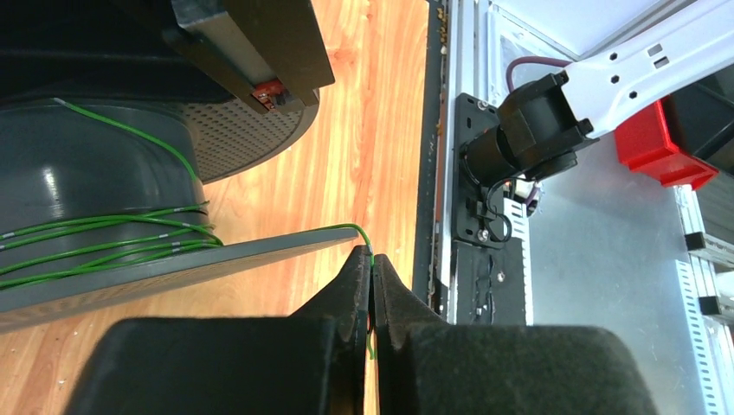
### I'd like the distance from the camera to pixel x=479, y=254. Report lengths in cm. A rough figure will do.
42 cm.

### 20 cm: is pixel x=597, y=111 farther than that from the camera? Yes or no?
Yes.

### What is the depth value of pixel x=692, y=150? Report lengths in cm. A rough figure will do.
56 cm.

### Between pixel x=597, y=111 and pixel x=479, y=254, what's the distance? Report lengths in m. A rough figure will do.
0.19 m.

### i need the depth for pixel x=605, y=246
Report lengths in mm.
538 mm.

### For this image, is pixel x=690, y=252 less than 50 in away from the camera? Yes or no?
Yes.

